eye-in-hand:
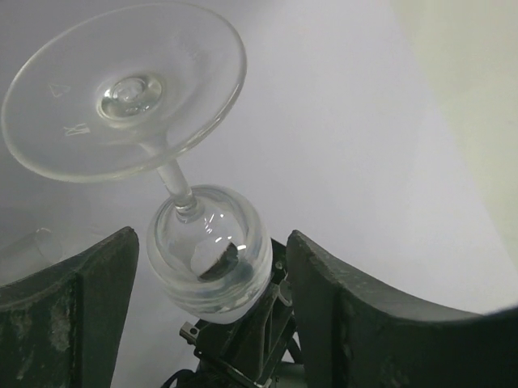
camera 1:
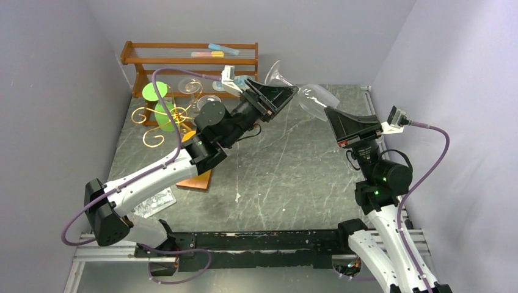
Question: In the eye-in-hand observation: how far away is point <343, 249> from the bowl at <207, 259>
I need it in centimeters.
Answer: About 52.2 cm.

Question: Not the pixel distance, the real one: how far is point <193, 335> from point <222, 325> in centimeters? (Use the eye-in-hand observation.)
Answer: About 3.8 cm.

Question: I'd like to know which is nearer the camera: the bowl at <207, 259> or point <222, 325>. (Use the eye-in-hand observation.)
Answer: The bowl at <207, 259>.

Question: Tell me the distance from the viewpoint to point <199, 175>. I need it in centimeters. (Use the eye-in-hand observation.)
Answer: About 63.1 cm.

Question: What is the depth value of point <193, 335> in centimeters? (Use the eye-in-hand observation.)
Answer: About 26.6 cm.

